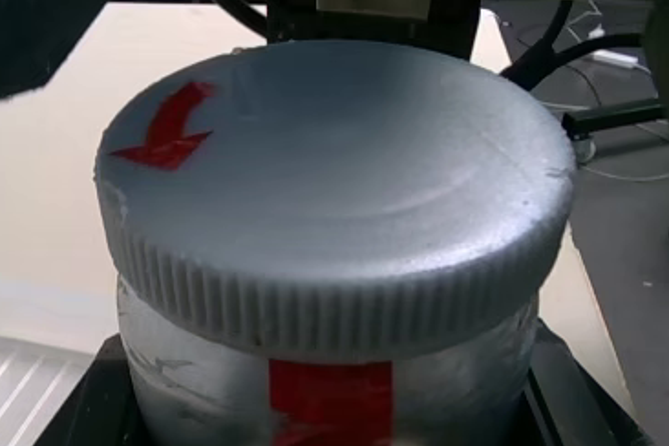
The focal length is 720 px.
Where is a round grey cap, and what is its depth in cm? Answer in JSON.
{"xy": [320, 200], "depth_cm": 7.3}
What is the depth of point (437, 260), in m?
0.066
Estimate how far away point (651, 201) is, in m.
1.827
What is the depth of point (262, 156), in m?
0.079
